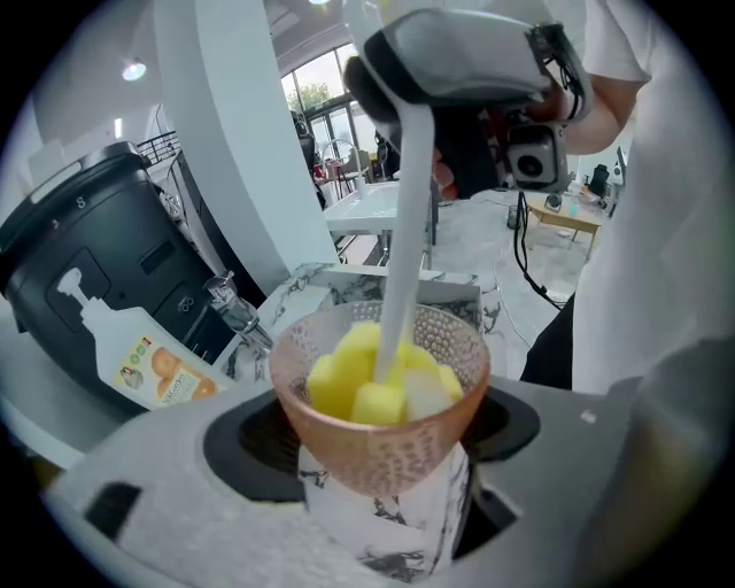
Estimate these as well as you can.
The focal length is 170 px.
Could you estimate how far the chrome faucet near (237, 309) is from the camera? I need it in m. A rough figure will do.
Approximately 0.20 m

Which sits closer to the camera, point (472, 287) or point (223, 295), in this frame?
Point (223, 295)

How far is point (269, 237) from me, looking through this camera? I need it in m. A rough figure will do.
Approximately 0.36 m

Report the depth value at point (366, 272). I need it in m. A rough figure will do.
Approximately 0.36 m

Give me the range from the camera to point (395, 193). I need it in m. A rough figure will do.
Approximately 0.96 m

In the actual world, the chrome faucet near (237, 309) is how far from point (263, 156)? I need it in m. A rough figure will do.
Approximately 0.34 m

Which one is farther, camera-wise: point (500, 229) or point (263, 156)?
Point (500, 229)

